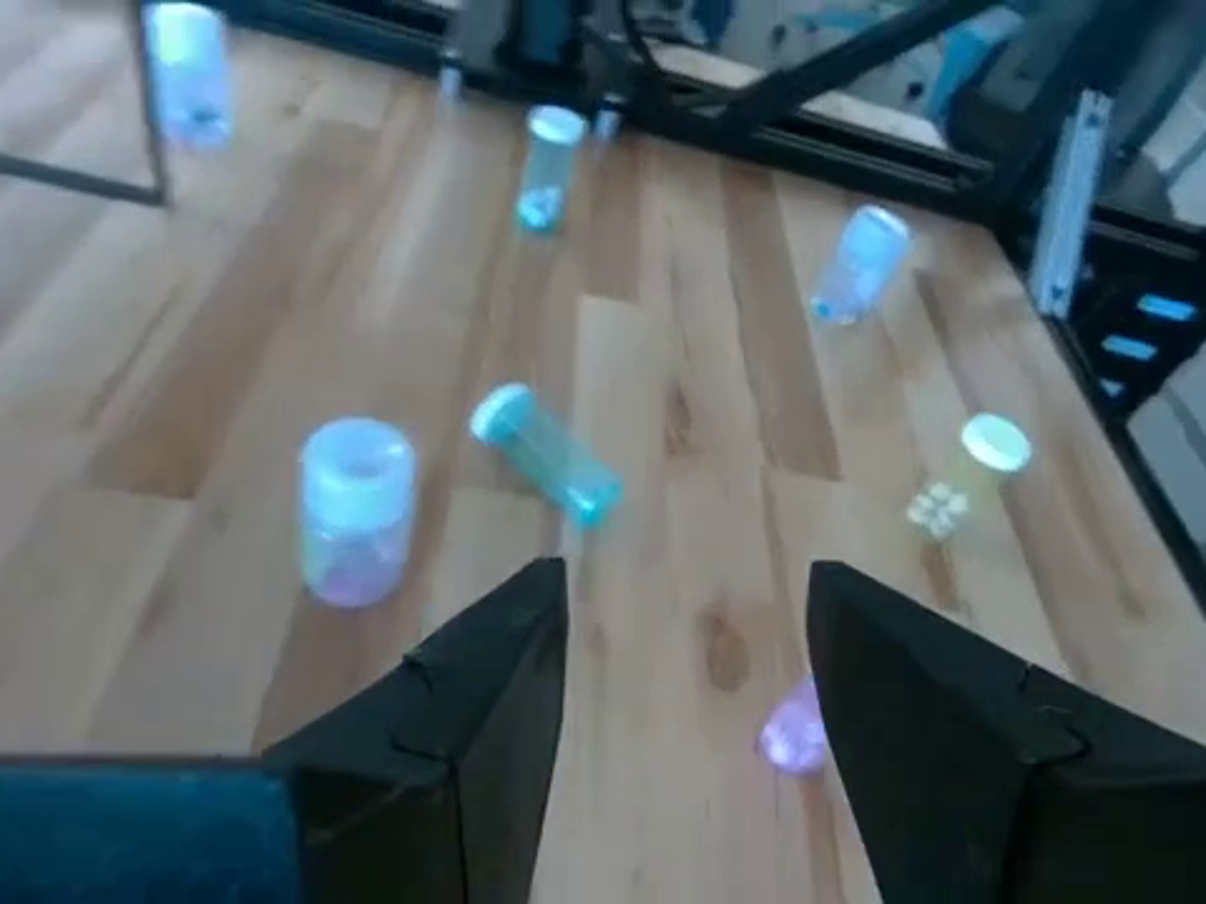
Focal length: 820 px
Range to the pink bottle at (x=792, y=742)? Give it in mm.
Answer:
I'd estimate 280 mm.
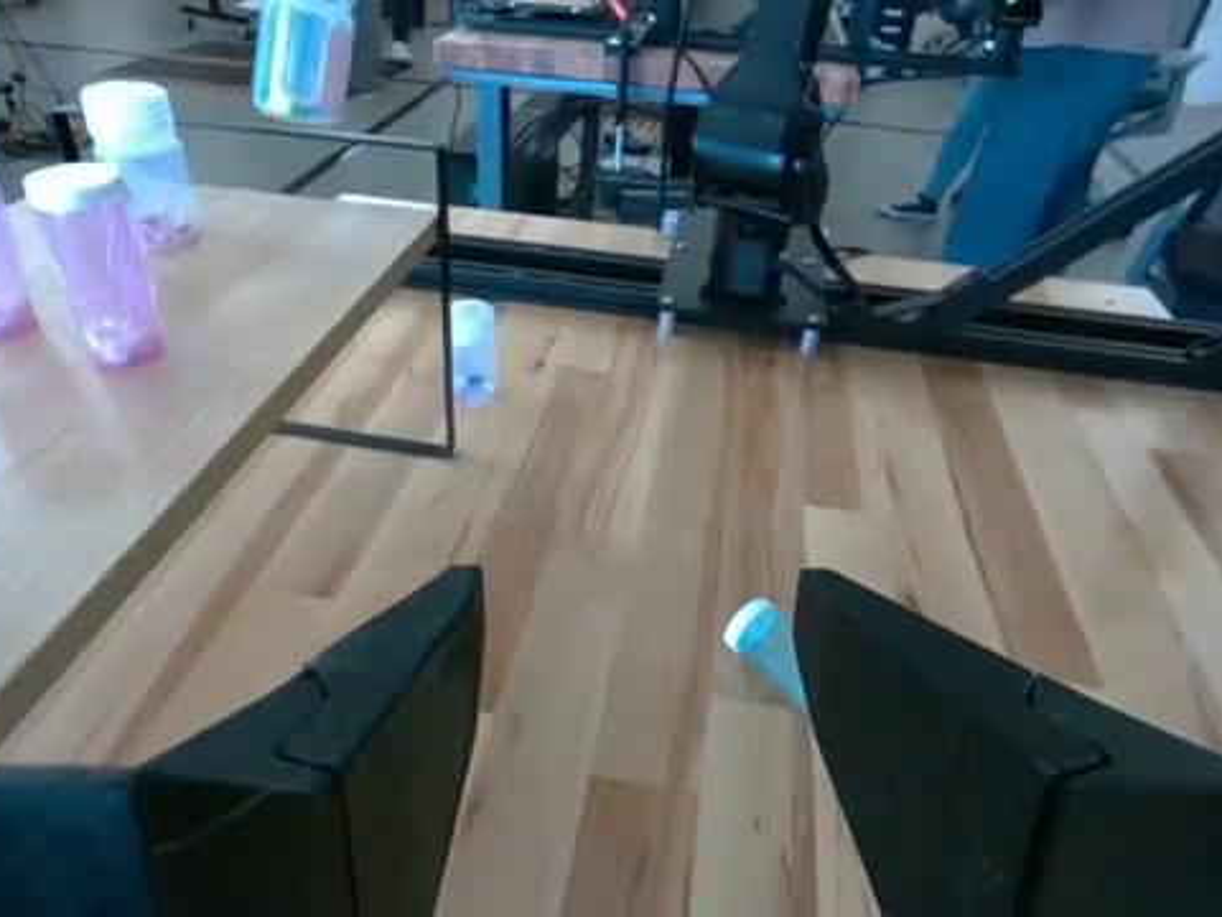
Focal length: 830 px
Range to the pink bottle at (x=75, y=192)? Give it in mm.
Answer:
I'd estimate 241 mm.
